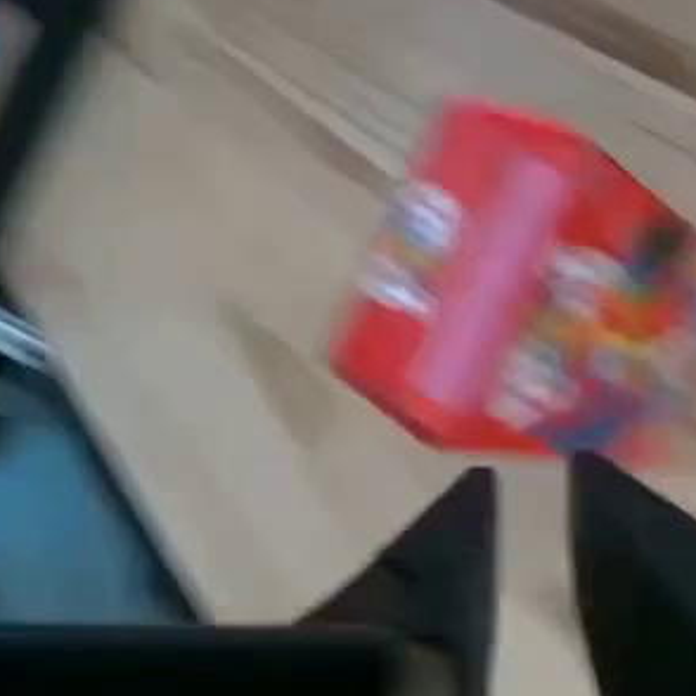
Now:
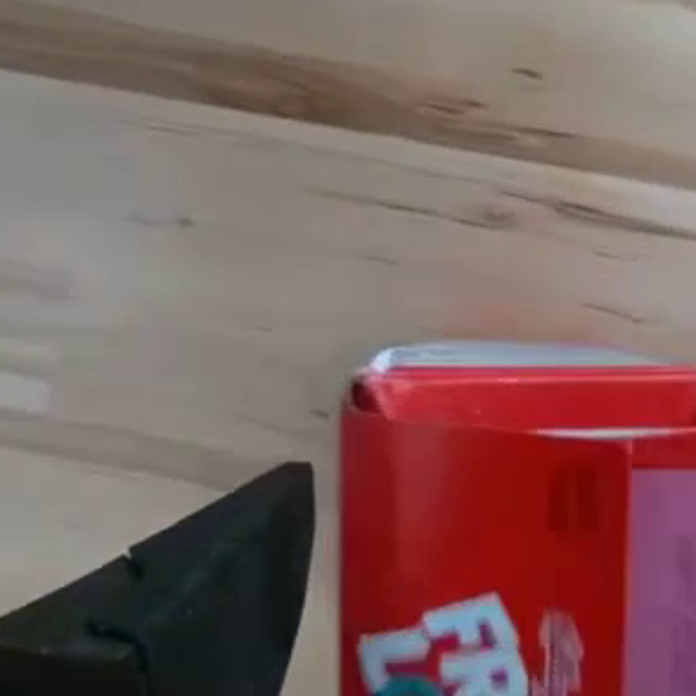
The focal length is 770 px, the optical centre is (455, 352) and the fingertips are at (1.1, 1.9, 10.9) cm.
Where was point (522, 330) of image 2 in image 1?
out of view
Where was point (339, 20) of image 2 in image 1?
[692, 10]
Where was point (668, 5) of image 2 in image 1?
out of view
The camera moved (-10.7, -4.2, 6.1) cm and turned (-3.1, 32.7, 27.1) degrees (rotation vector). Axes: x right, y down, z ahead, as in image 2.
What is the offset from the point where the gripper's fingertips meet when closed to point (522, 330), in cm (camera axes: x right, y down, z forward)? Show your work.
Same point in image 1: out of view, so can't triangulate
Estimated depth ~ 19.9 cm
Right of the camera = (x - centre x) * depth / focal length = (522 - 455) * 19.9 / 770 = 1.7 cm
Down from the camera = (y - centre y) * depth / focal length = (330 - 352) * 19.9 / 770 = -0.6 cm
Offset = (right, down, depth) - fingertips = (1.7, -0.6, 19.9) - (1.1, 1.9, 10.9) = (0.6, -2.5, 9.0) cm
Would closing now pinch that exact spot? no
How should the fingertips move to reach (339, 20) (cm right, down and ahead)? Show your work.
Same point in image 1: (692, 10)
Lens distortion: small
Without the rotation = (692, 10) rotated by (3.1, -32.7, -27.1) degrees = (45, -28)
Disparity in x = 45 - 339 = -294 px
Pixels from centre = 45 - 455 = -410 px
Depth = (focal length * move right - pixels from centre * move ahead) / disparity = (770 * (-10.7) - (-410) * 6.1) / (-294) = (-8239 - (-2501)) / (-294) = -5738 / (-294) = 19.5 cm
Right of the camera = (x - centre x) * depth / focal length = (339 - 455) * 19.5 / 770 = -2.9 cm
Down from the camera = (y - centre y) * depth / focal length = (20 - 352) * 19.5 / 770 = -8.4 cm
Offset = (right, down, depth) - fingertips = (-2.9, -8.4, 19.5) - (1.1, 1.9, 10.9) = (-4.0, -10.3, 8.6) cm
Would closing now pinch that exact spot? no
